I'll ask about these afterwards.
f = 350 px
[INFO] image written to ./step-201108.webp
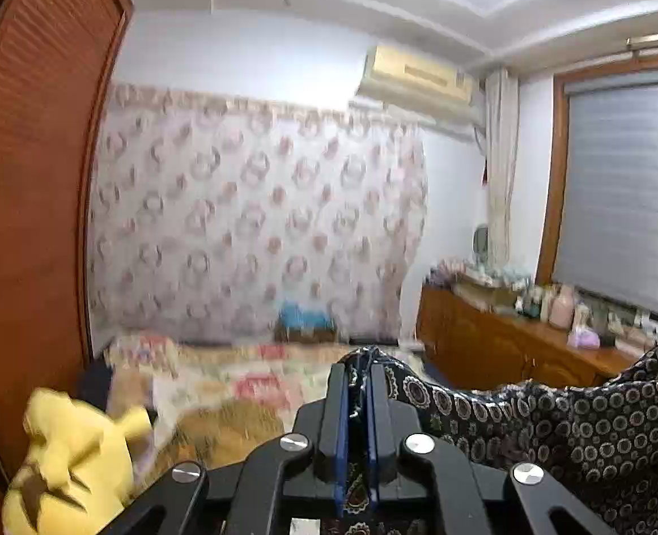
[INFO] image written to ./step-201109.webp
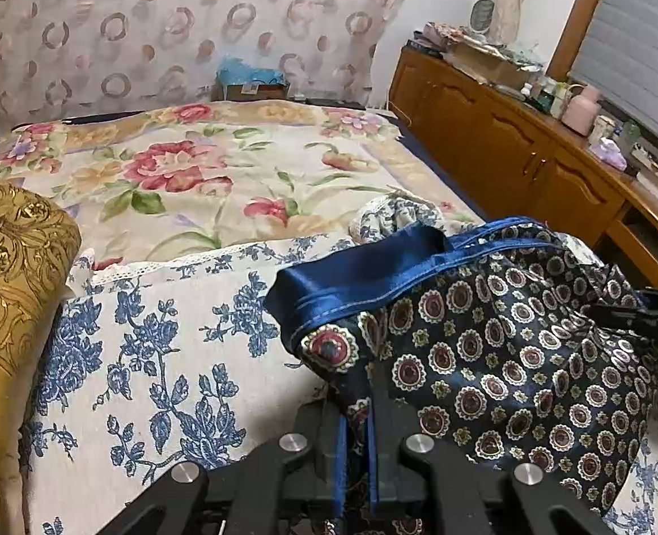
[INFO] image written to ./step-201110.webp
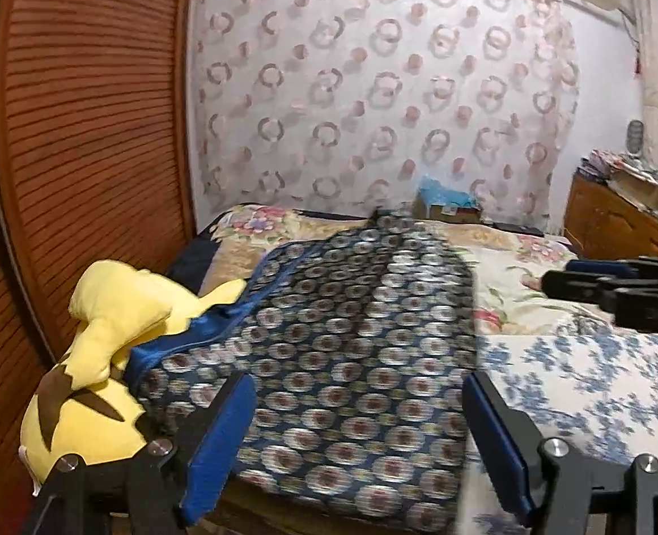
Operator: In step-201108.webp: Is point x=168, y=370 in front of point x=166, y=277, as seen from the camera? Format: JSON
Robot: {"value": true}
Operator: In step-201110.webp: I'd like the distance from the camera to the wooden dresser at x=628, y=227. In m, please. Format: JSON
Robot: {"value_m": 1.31}
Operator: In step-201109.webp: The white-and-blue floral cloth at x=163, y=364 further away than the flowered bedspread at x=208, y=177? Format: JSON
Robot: {"value": false}
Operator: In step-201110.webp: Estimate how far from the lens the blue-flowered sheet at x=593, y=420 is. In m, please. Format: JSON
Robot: {"value_m": 0.22}
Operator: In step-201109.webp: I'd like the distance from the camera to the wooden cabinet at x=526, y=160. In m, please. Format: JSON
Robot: {"value_m": 1.22}
